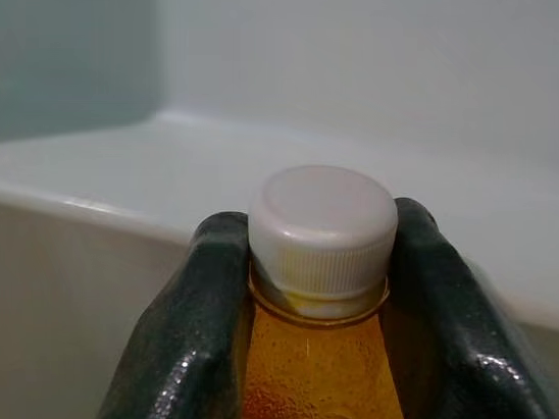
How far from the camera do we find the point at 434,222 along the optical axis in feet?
0.28

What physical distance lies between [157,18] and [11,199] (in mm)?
90

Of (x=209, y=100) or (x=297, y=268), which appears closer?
(x=297, y=268)

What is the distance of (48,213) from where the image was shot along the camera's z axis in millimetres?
145

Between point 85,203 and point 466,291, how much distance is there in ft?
0.40

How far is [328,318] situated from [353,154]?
103mm

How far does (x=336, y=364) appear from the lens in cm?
8.4

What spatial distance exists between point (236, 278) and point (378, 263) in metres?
0.03

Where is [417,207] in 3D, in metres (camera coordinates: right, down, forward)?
(0.030, 0.000, 0.088)

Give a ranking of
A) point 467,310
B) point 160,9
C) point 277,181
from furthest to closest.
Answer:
point 160,9
point 277,181
point 467,310

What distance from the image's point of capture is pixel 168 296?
6.5cm

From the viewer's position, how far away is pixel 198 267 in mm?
69

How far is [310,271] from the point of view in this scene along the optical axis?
0.232ft

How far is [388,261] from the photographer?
77 millimetres

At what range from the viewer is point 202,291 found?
6.4cm

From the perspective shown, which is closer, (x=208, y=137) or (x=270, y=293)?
(x=270, y=293)

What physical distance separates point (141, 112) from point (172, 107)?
0.01m

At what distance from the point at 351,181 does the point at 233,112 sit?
0.11 meters

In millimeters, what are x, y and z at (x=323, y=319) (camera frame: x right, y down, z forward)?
(8, 20, 76)

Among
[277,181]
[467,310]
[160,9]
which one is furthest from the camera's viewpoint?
[160,9]

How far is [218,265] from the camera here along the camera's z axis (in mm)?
69

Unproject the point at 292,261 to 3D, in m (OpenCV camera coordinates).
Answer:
(0.002, 0.009, 0.071)
